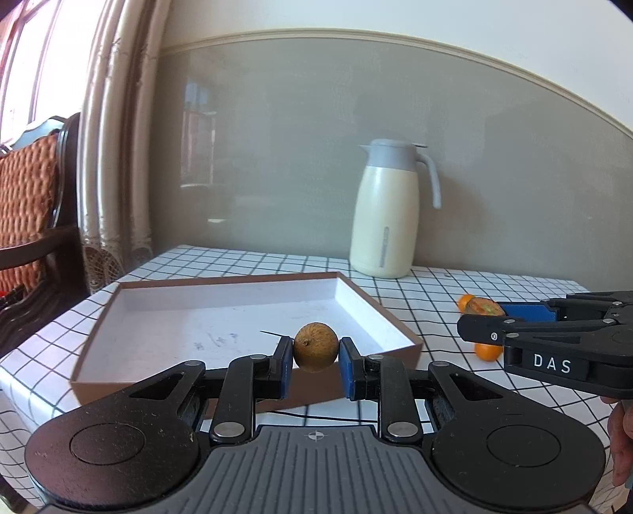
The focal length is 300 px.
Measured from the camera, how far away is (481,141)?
595 millimetres

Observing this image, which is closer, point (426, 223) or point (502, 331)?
point (502, 331)

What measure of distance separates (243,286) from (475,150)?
0.617 m

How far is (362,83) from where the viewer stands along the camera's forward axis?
0.584 metres

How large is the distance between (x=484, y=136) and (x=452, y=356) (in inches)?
22.25

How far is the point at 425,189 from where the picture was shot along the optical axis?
64.6 centimetres

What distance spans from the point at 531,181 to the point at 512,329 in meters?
0.718

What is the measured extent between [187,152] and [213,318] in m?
0.506

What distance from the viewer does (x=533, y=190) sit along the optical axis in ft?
2.008

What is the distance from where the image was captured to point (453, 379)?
8.5 centimetres

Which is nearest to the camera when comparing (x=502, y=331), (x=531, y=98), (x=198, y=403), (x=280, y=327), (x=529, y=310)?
(x=198, y=403)

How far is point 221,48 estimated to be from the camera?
1.878 feet

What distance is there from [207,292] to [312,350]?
30.2cm

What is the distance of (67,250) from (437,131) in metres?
0.996

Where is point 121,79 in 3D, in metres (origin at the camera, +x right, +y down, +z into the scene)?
(-0.472, -0.469, 0.483)

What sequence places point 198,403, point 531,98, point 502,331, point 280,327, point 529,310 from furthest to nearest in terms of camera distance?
point 531,98
point 280,327
point 529,310
point 502,331
point 198,403

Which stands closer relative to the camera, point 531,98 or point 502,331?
point 502,331

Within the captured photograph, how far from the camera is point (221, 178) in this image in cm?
68.1

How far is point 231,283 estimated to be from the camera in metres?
0.410

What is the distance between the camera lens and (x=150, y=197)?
0.706 metres

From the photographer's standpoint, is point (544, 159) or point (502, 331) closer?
point (502, 331)

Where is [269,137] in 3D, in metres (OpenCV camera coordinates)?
(-0.111, -0.320, 0.644)

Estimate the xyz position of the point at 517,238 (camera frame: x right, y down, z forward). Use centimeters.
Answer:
(53.9, -9.2, 65.5)
